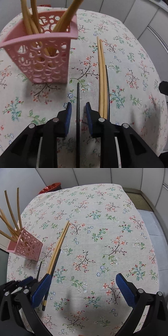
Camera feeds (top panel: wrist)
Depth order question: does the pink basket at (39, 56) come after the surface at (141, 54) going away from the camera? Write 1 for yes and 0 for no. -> 0
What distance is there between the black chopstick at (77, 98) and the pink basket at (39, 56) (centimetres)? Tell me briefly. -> 8.9 cm
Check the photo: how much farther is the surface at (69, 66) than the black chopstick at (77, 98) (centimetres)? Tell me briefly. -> Around 2.1 cm, I think.
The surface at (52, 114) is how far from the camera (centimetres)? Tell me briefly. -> It's about 11.2 cm away.
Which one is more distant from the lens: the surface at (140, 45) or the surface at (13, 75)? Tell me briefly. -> It's the surface at (140, 45).
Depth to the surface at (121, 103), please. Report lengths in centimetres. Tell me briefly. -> That's 14.2 cm.
